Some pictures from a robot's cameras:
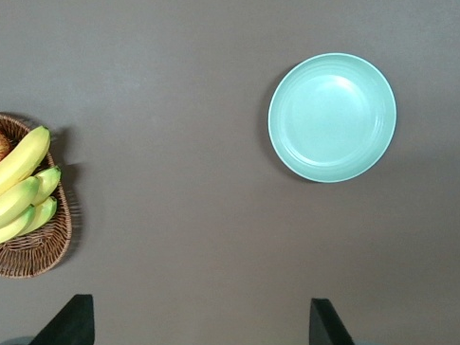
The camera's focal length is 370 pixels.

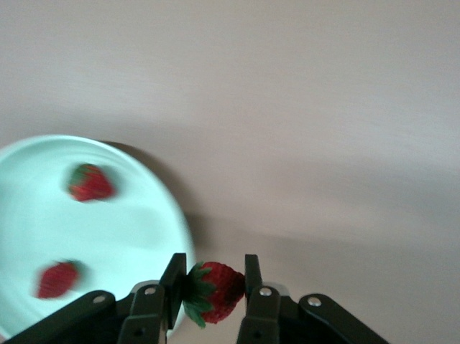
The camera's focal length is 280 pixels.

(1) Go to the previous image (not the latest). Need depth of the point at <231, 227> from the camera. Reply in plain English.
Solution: The point at <231, 227> sits 630 millimeters from the camera.
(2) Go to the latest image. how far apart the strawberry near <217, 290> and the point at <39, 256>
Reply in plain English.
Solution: The distance separating the strawberry near <217, 290> and the point at <39, 256> is roughly 202 millimeters.
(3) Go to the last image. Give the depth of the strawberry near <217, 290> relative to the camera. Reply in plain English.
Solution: Seen from the camera, the strawberry near <217, 290> lies at a depth of 138 millimeters.
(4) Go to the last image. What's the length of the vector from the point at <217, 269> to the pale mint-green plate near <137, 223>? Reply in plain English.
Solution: The point at <217, 269> and the pale mint-green plate near <137, 223> sit about 118 millimeters from each other.
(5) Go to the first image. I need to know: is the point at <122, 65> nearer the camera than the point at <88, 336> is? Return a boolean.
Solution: false
